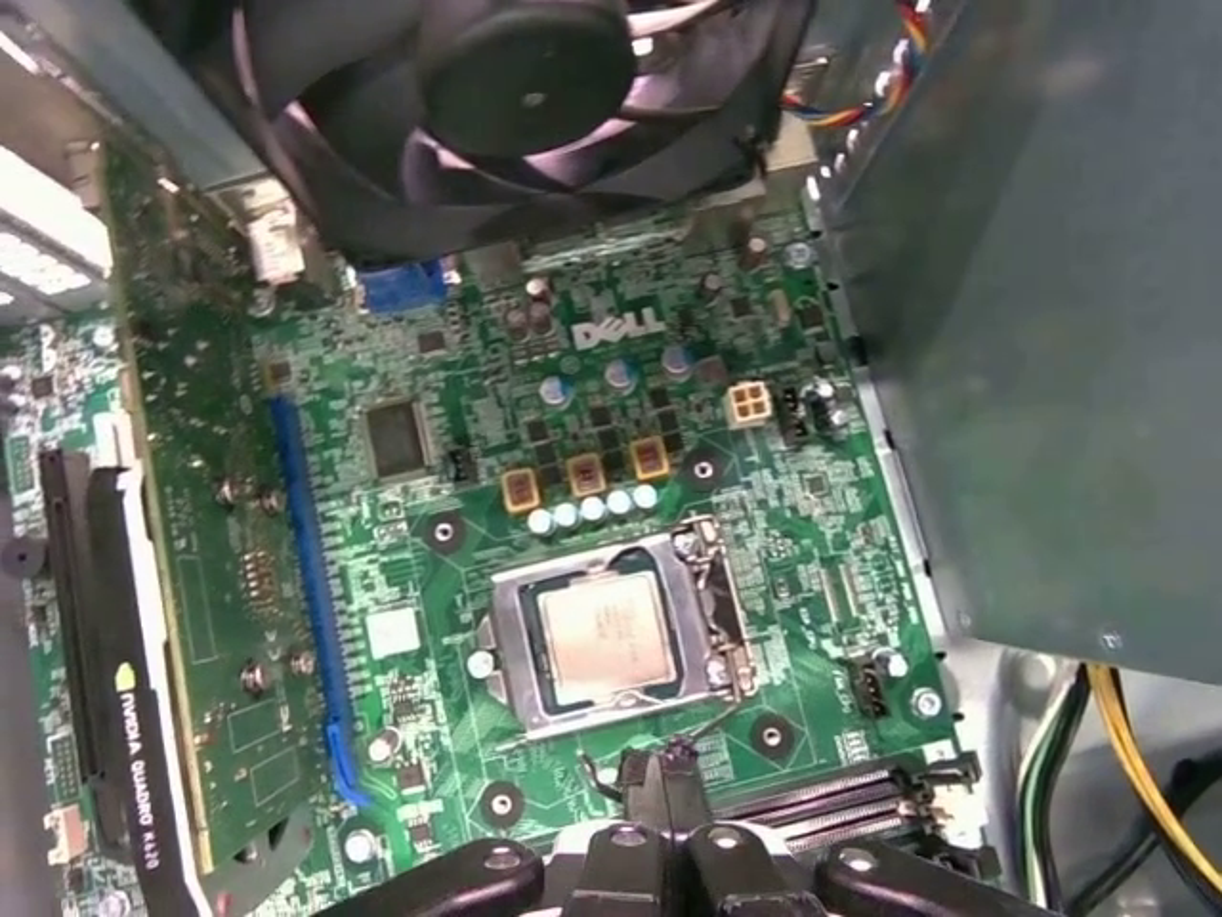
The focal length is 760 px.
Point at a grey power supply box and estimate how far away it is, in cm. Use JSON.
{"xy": [1051, 344], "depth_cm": 14.2}
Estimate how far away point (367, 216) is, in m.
0.153
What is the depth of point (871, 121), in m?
0.189
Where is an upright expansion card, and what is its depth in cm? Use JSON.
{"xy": [115, 709], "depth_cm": 13.8}
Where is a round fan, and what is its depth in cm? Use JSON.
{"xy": [518, 79], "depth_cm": 12.1}
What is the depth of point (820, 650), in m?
0.209
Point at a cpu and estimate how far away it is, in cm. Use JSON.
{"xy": [608, 637], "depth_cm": 20.2}
